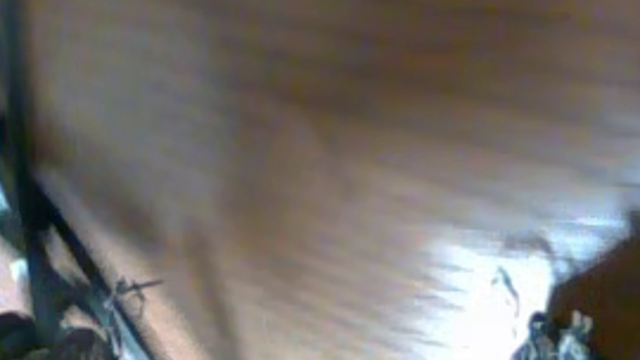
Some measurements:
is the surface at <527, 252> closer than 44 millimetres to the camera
No.
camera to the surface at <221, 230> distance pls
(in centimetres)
It's roughly 13.4 centimetres from the lens.
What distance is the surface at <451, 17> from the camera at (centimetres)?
I'd estimate 9.0 centimetres.
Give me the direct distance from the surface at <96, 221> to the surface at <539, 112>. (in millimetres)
Straight line: 102 millimetres.
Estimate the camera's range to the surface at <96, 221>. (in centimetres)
15.9 centimetres.
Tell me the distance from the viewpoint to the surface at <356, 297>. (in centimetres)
It's 11.8 centimetres away.
